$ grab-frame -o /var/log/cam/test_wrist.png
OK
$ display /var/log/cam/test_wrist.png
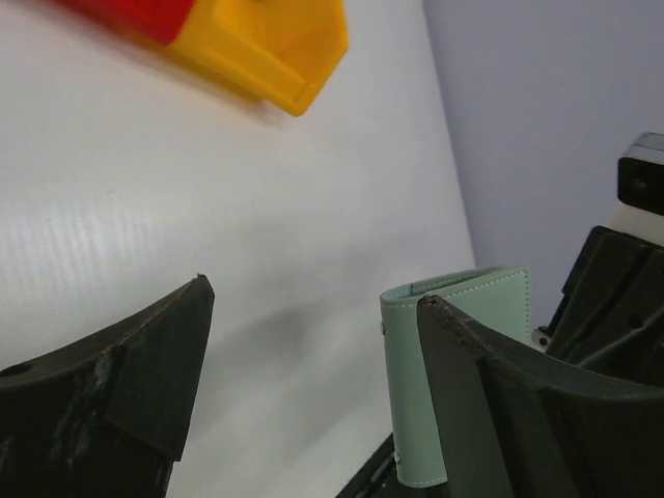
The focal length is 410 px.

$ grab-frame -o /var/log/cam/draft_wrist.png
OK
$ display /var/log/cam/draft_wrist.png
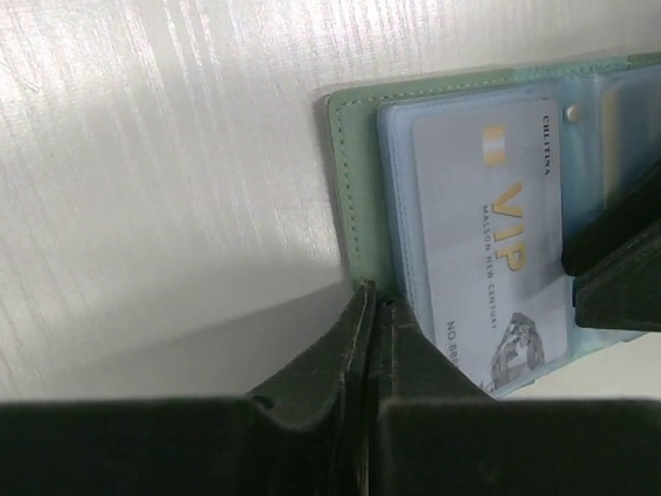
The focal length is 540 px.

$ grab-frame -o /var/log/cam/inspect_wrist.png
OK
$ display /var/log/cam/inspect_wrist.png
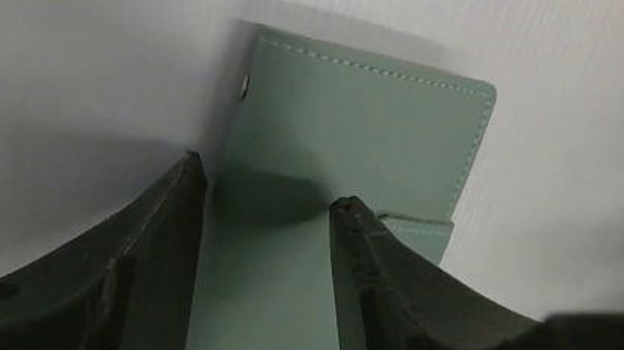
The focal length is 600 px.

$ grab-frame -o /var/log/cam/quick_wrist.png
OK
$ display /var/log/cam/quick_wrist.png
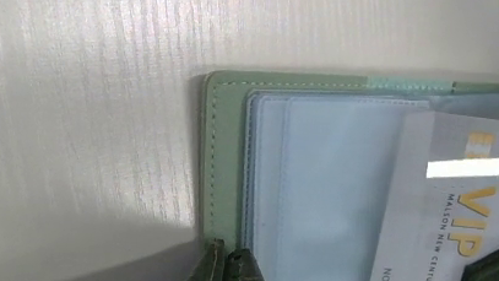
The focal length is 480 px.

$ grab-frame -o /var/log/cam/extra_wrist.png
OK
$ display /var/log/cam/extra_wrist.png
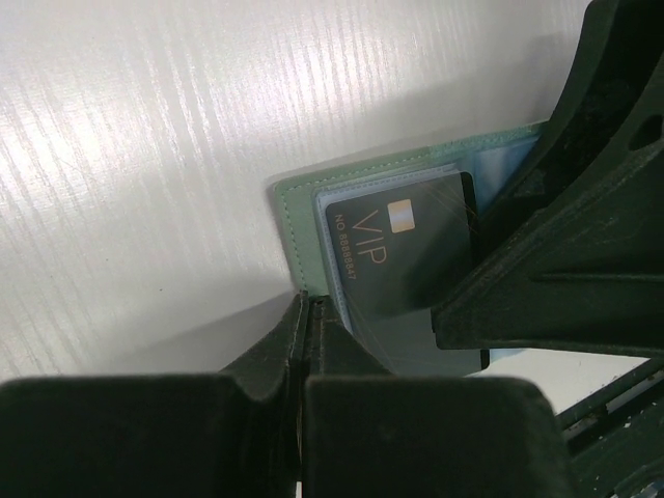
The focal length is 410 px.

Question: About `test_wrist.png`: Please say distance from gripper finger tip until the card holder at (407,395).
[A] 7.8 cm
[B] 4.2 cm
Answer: [A]

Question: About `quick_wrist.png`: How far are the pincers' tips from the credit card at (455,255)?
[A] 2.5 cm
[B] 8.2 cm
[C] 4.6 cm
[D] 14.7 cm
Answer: [B]

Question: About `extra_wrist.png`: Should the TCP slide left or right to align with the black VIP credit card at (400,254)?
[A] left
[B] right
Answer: [B]

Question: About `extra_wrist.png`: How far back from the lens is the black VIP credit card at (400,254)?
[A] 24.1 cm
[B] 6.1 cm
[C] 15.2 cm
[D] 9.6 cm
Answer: [C]

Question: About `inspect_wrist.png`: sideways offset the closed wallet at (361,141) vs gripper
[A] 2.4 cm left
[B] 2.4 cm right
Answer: [B]

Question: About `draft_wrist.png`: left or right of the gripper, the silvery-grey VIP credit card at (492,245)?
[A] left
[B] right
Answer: [B]

